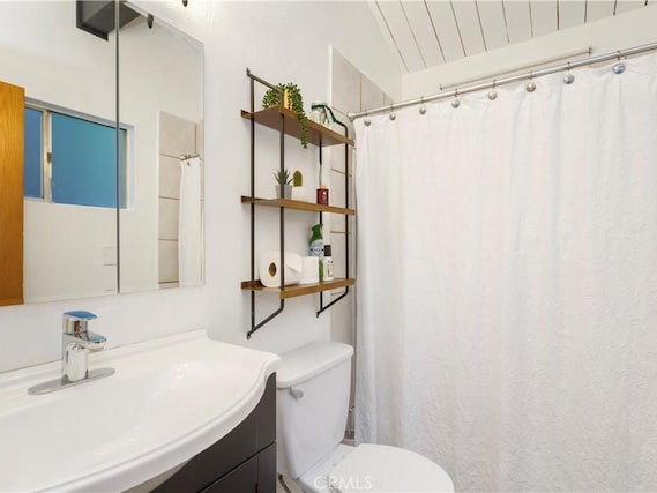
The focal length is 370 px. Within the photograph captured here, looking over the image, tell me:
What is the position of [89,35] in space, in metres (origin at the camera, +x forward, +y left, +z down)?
(0.90, 0.57, -0.50)

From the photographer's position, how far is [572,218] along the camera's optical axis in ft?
4.59

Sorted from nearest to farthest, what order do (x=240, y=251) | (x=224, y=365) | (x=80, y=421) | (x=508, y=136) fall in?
(x=80, y=421) → (x=224, y=365) → (x=240, y=251) → (x=508, y=136)

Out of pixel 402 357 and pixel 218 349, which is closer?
pixel 218 349

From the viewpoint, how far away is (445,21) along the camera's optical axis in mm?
2003

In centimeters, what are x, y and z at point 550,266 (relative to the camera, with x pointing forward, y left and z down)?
(143, -86, 8)

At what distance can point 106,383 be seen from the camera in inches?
31.2

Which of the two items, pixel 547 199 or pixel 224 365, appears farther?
pixel 547 199

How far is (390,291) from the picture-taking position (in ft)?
5.85

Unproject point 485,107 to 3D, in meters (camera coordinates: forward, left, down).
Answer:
(1.55, -0.66, -0.58)

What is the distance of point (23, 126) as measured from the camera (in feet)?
2.60

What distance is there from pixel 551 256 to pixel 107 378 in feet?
4.88

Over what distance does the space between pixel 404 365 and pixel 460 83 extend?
1.70 meters

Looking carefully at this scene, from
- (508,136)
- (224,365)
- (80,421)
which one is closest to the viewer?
(80,421)

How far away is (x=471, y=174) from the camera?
1.58 m

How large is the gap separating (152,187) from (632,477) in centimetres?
187

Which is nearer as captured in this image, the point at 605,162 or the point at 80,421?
the point at 80,421

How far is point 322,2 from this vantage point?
1681mm

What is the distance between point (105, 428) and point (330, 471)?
2.58 feet

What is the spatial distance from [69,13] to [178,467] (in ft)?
3.26

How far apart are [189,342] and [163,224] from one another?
34 centimetres

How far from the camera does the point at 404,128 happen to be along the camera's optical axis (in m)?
1.73

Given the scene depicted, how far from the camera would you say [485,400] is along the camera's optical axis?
1.56 m
